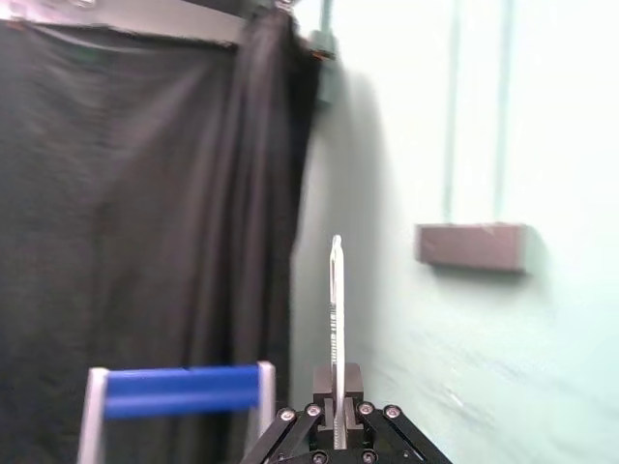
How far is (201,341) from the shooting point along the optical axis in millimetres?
1155

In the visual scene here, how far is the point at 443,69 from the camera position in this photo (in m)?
0.891

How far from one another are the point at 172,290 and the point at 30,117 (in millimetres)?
729

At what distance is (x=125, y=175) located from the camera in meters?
1.258

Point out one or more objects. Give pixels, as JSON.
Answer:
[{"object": "thermometer", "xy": [336, 309]}]

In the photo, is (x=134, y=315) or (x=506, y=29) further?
(x=134, y=315)

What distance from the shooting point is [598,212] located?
23.01 inches

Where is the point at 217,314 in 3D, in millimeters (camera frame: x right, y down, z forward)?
(-296, 235, 1172)

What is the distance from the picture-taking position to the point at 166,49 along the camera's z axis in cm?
129.1

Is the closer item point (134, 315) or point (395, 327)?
point (395, 327)

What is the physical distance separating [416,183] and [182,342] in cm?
89.4

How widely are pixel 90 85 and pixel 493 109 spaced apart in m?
1.236

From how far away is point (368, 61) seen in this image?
1189 millimetres

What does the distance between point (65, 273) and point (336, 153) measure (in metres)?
0.984

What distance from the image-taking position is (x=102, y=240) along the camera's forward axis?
1243 millimetres

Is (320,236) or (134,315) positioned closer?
(134,315)

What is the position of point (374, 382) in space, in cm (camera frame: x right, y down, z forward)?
(17.4, 40.7, 107.1)

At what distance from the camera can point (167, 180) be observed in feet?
4.190
